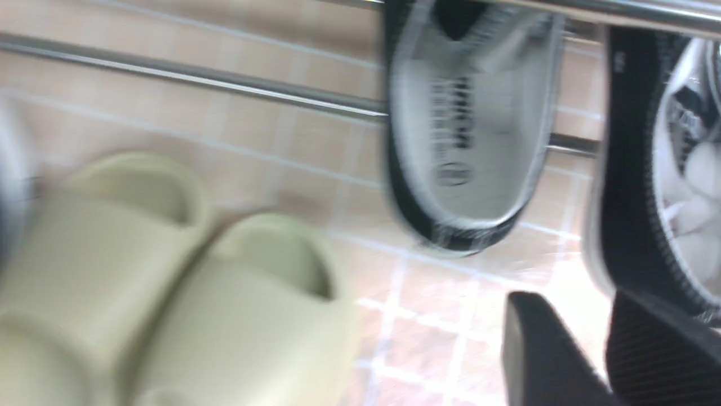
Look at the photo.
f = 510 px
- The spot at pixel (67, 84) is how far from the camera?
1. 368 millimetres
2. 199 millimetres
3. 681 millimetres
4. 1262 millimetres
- 1
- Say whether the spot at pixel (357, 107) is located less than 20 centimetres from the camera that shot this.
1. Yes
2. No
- 2
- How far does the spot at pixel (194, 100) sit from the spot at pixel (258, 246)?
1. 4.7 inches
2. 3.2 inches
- 1
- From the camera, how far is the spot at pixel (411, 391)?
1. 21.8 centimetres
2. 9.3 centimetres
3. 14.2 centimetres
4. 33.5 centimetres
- 4
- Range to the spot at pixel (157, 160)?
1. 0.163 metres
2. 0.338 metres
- 2
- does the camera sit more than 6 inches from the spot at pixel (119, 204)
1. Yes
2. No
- 1
